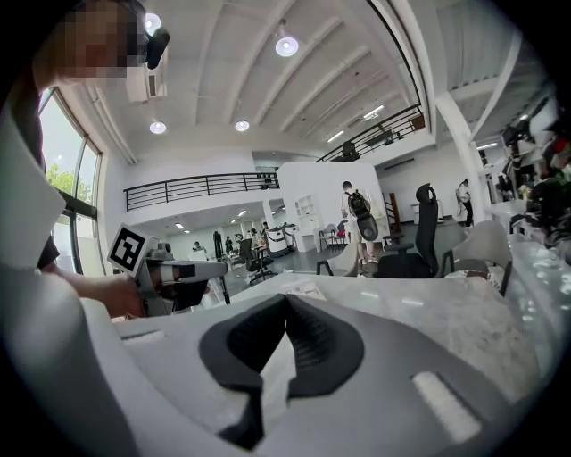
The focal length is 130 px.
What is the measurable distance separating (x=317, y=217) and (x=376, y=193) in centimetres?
202.6

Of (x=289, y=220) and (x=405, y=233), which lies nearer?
(x=405, y=233)

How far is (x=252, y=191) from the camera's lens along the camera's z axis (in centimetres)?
548.8

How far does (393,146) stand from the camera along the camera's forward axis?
130.57 inches

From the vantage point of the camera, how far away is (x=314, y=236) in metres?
4.28

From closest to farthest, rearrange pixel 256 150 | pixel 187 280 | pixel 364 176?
1. pixel 187 280
2. pixel 364 176
3. pixel 256 150

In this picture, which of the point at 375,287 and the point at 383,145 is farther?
the point at 383,145

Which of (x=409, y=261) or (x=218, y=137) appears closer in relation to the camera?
(x=409, y=261)

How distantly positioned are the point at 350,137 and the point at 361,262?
771.4 centimetres

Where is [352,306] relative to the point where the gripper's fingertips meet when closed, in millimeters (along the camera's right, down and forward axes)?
(261, 253, 335)

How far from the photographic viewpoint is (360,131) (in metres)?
6.09

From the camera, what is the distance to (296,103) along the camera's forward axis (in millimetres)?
4964

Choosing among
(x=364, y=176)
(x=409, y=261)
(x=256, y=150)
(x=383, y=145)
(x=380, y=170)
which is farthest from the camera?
(x=256, y=150)

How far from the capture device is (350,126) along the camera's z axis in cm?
623.4

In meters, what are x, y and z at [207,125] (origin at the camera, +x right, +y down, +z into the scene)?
(-3.587, -4.600, 4.694)

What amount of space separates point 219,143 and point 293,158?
13.945 ft

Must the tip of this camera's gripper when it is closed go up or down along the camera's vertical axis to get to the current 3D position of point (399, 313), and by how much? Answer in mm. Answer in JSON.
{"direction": "down", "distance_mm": 227}

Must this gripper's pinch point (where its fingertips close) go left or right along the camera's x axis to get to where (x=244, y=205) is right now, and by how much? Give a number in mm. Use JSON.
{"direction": "left", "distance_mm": 1793}

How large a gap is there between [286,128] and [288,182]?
3711mm

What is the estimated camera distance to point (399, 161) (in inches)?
150.13

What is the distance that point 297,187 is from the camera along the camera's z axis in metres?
5.18

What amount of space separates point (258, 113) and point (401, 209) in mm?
7412

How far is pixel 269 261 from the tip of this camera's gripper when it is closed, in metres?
2.83

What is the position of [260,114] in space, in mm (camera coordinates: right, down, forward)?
(-1245, -5249, 5141)

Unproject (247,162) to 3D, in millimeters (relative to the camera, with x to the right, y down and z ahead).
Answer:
(-1768, -2897, 5606)

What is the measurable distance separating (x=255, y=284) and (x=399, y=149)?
18.784 feet

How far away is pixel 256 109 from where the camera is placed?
4.88 m
